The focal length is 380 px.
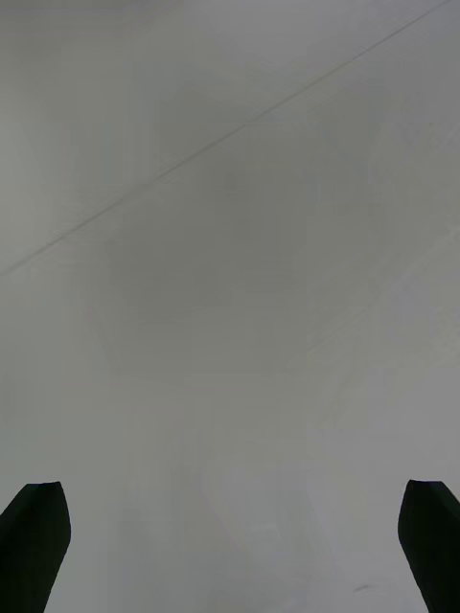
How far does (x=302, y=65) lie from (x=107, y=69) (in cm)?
13.3

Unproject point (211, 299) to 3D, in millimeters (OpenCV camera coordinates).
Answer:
(-9, -5, 242)

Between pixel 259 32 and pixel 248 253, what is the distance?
0.451 feet

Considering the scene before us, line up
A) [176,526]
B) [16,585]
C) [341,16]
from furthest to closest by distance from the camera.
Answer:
1. [176,526]
2. [341,16]
3. [16,585]

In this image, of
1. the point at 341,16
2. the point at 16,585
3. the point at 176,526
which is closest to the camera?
the point at 16,585

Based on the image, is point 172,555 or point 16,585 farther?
point 172,555

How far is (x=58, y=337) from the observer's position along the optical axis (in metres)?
0.271

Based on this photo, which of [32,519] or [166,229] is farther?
[166,229]

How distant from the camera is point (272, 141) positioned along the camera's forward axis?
23.1 centimetres

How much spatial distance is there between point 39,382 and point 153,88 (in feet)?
0.728

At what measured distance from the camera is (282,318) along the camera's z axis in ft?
0.760

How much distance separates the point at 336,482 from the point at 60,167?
28.0cm

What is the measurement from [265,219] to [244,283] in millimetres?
42

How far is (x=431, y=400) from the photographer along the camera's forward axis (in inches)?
8.36

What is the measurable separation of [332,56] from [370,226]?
105mm

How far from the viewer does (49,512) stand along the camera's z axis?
9.3 cm

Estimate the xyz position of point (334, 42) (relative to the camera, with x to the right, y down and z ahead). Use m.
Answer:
(0.065, -0.157, 0.221)

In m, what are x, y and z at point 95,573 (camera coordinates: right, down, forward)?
(-0.093, 0.192, 0.268)

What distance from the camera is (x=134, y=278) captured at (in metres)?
0.255

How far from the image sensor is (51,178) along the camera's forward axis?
269 mm

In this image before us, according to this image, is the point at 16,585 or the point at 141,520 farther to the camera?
the point at 141,520

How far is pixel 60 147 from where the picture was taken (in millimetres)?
267

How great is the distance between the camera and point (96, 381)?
264 mm
